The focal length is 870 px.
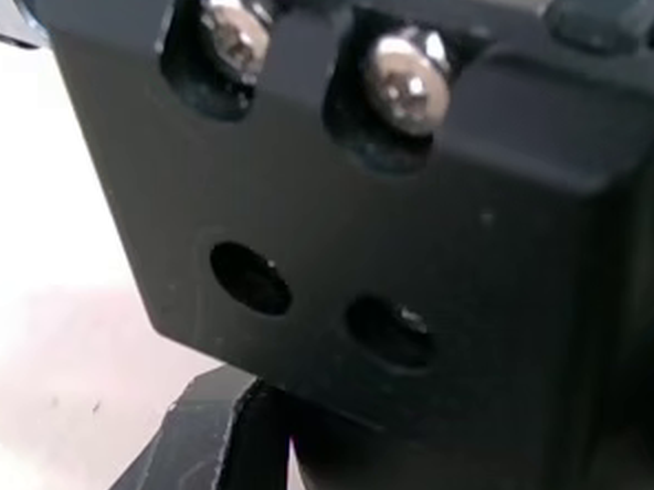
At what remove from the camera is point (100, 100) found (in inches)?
2.51

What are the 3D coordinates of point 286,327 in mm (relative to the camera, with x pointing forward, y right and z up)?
(66, -3, -6)

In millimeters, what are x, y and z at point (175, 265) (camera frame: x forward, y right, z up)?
(68, -11, -2)

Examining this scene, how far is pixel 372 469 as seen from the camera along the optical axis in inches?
3.16

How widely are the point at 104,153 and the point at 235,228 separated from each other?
0.038 ft

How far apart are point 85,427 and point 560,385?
79mm

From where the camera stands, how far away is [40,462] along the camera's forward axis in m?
0.11

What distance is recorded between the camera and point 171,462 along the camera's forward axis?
0.07 metres

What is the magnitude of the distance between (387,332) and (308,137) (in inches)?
0.61

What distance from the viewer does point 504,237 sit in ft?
0.18

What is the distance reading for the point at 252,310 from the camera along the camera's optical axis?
6.6cm

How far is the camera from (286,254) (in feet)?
0.20

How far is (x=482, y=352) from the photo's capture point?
2.27 inches

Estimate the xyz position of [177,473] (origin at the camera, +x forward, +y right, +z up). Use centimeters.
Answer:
(6.9, -1.2, -1.8)

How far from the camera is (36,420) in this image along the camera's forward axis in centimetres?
11.9

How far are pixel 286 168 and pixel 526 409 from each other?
0.076ft

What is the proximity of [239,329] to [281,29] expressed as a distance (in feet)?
0.08
